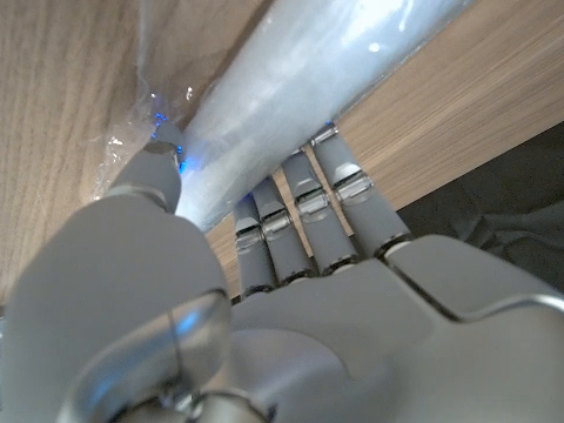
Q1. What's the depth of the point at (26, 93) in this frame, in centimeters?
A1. 10.3 centimeters

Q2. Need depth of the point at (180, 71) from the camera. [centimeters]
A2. 11.9 centimeters

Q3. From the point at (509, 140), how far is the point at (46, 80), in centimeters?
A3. 39.6 centimeters

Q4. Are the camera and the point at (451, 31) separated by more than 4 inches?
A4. Yes

